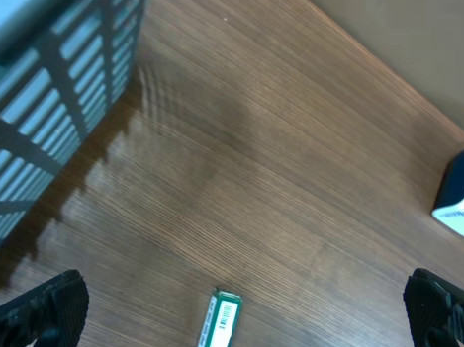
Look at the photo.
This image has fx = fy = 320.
Range to the green packet located at (x=224, y=307)? (in inches) Reply in plain English.
It's roughly 12.6 in from the lens.
Is the green packet located at (x=224, y=307) on the gripper's right or left side? Reply in plain English.
It's left for the green packet located at (x=224, y=307).
Find how much the green packet located at (x=224, y=307) is above or below the end effector axis, per the wrist camera. (in inches) Reply in plain English.
You need 7.5 in down.
